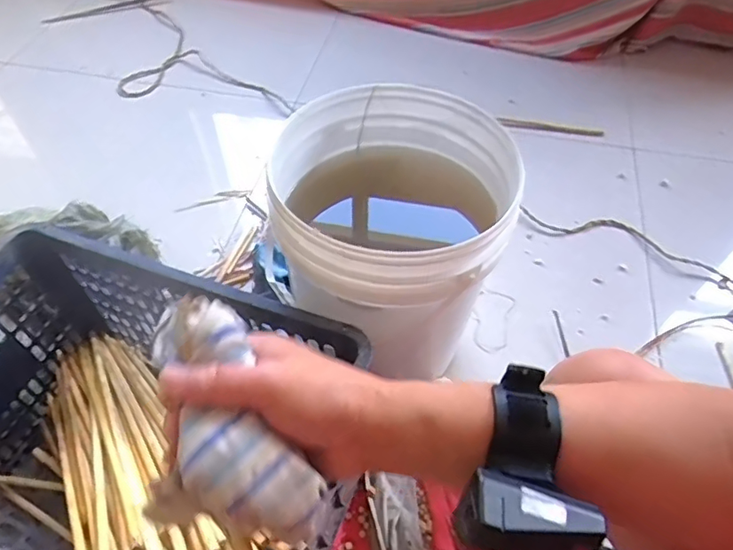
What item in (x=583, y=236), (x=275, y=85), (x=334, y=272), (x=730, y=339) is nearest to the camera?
(x=334, y=272)

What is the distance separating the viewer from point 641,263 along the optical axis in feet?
3.413

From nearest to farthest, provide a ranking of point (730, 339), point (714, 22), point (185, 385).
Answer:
1. point (185, 385)
2. point (730, 339)
3. point (714, 22)

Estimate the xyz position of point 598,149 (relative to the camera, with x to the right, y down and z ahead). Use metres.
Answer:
(0.536, -0.290, 1.238)

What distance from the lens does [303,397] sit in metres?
0.274

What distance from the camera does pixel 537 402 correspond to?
29.1 cm

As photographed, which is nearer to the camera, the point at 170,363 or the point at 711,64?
the point at 170,363

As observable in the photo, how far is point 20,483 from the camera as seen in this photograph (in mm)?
766

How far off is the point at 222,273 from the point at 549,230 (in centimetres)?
64.7

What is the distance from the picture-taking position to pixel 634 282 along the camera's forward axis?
1.024 m

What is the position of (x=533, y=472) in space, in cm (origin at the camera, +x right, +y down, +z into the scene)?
(8.6, 10.2, 27.7)

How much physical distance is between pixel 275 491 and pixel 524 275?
820 mm

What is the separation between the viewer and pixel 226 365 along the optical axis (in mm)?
287

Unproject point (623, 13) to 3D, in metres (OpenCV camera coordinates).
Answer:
(0.660, -0.671, 1.376)

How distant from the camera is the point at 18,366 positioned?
74.2 centimetres

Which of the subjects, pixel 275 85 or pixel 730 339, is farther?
pixel 275 85

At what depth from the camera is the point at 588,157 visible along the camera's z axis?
125.1 centimetres

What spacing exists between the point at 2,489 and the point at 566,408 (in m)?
0.803

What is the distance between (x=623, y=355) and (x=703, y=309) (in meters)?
0.787

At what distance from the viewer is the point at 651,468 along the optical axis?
0.276 meters

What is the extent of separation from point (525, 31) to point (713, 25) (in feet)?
1.603

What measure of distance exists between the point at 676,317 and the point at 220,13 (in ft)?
5.289

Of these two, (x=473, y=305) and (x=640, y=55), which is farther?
(x=640, y=55)
